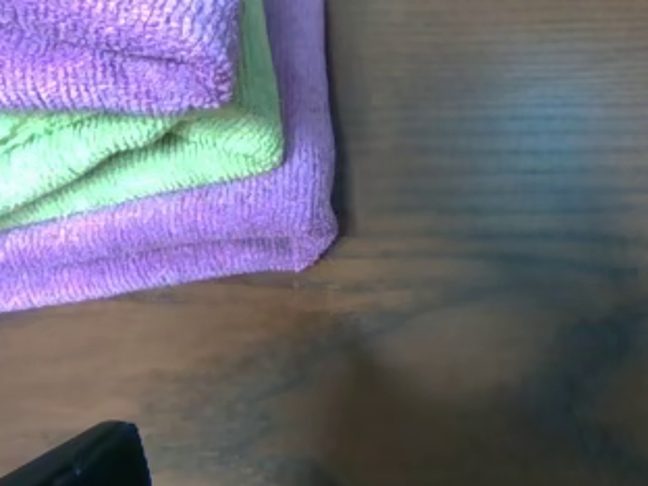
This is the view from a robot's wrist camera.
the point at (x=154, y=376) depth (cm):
20.0
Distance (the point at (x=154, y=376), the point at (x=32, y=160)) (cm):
6.7
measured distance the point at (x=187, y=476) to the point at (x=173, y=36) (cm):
11.5
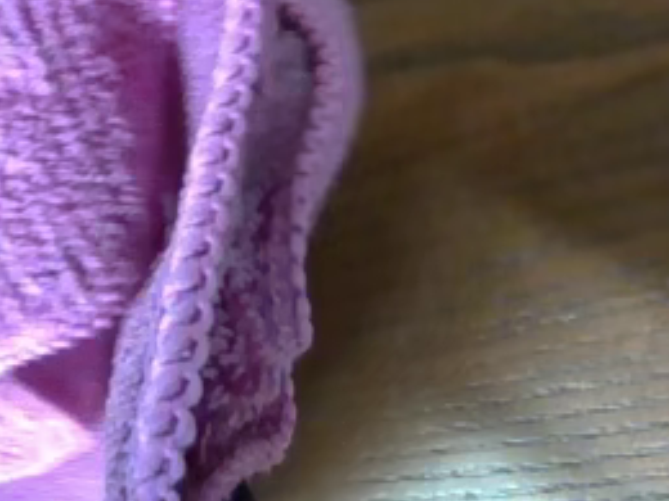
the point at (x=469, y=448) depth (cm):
16.1
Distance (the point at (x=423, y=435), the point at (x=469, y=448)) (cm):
0.9
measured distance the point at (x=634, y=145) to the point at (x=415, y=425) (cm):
6.3
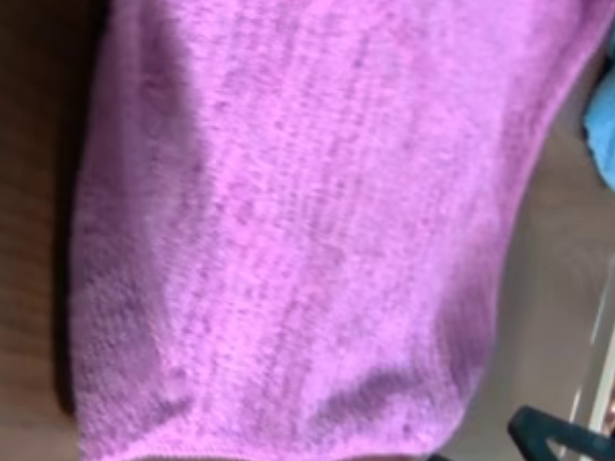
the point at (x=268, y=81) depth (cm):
17.4
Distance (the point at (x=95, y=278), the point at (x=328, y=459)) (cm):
13.5
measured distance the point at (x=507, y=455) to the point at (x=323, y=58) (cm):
47.0
